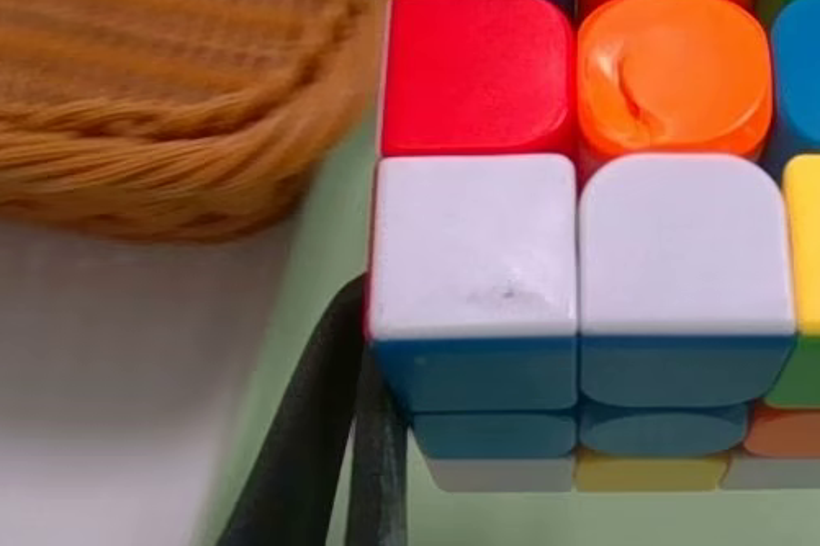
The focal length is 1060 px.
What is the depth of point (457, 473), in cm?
13.8
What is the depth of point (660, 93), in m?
0.11
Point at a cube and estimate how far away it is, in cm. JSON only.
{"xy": [473, 244], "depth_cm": 10.1}
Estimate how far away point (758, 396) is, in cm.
11.4
